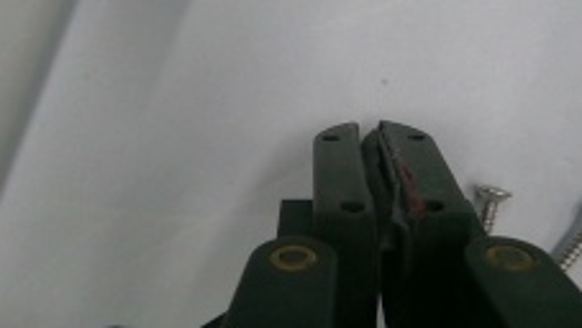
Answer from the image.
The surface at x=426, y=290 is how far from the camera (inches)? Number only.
3
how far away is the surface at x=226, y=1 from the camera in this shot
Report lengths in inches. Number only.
4
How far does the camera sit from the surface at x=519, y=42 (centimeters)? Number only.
11
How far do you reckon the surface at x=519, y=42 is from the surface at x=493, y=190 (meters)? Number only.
0.03
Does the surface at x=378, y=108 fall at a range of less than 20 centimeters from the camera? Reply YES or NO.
YES
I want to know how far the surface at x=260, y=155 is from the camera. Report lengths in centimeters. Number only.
11
